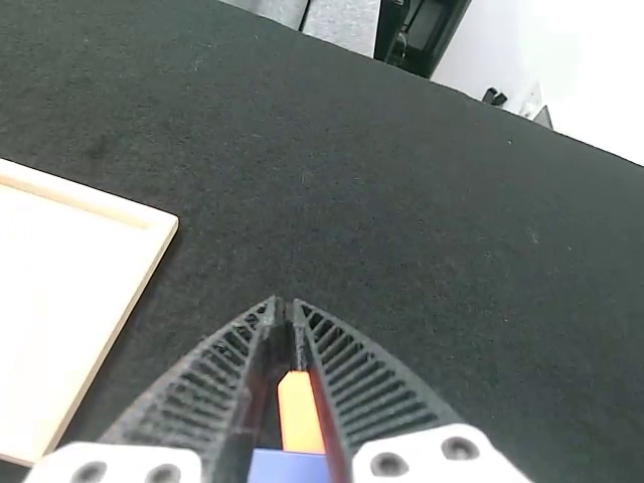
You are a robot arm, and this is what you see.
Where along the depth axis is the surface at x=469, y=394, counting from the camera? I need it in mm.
I'd say 216 mm.
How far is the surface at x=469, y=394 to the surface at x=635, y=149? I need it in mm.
Close to 858 mm.
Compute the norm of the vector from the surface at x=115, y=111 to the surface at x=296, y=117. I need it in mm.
Estimated: 109 mm.
